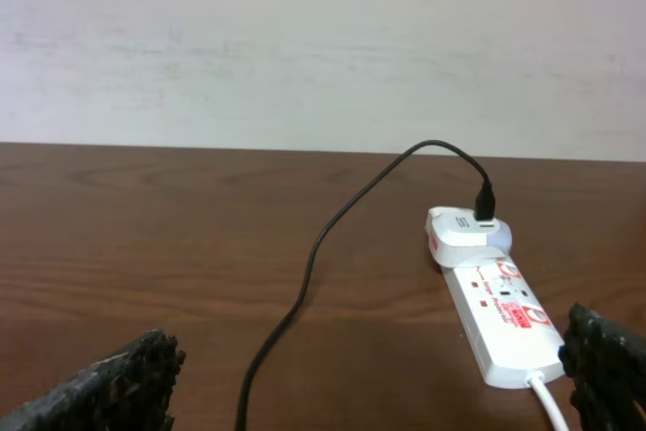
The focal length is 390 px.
Which side edge of the image is the socket not close to, right or left?
Answer:
left
In the camera image, which side of the charger, left or right, is the one farther from the gripper?
Answer:
right
Cropping away the half of the image with the charger, which half would be kept, right or left?
Answer:
left
If the gripper's shell got scuffed by the socket, which side, right or left in the camera's view, would the scuff most likely be on?
Answer:
right
